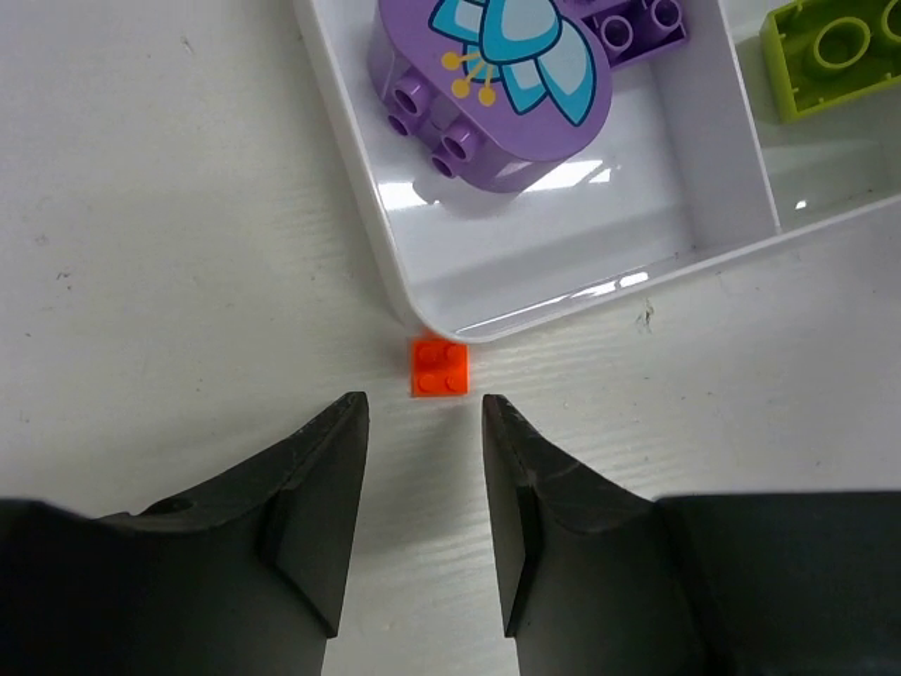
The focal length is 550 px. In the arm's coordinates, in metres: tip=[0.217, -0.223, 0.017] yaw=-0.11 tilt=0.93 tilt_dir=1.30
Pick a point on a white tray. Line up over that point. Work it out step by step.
White tray: pixel (693, 182)
Where the gripper would land: (425, 402)
Error right in the image ≈ 0.084 m
Error up in the image ≈ 0.067 m
Image right, in the arm's axes = (cos(yaw), sin(yaw)) = (cos(-0.11), sin(-0.11)) = (0.994, -0.110)
Image up, in the arm's axes = (-sin(yaw), cos(yaw)) = (0.110, 0.994)
Move = error right × image right + error up × image up = 0.084 × (0.994, -0.110) + 0.067 × (0.110, 0.994) = (0.091, 0.057) m
Goal = tip + move = (0.217, -0.223) + (0.091, 0.057) = (0.308, -0.166) m
Distance to move = √(0.091² + 0.057²) = 0.107 m
Lined up already (within 0.02 m)? 0.107 ≥ 0.02, so no
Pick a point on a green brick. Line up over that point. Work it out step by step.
Green brick: pixel (831, 49)
Where the gripper would land: (425, 402)
Error right in the image ≈ 0.116 m
Error up in the image ≈ 0.102 m
Image right, in the arm's axes = (cos(yaw), sin(yaw)) = (cos(-0.11), sin(-0.11)) = (0.994, -0.110)
Image up, in the arm's axes = (-sin(yaw), cos(yaw)) = (0.110, 0.994)
Move = error right × image right + error up × image up = 0.116 × (0.994, -0.110) + 0.102 × (0.110, 0.994) = (0.127, 0.089) m
Goal = tip + move = (0.217, -0.223) + (0.127, 0.089) = (0.344, -0.134) m
Distance to move = √(0.127² + 0.089²) = 0.155 m
Lined up already (within 0.02 m)? 0.155 ≥ 0.02, so no
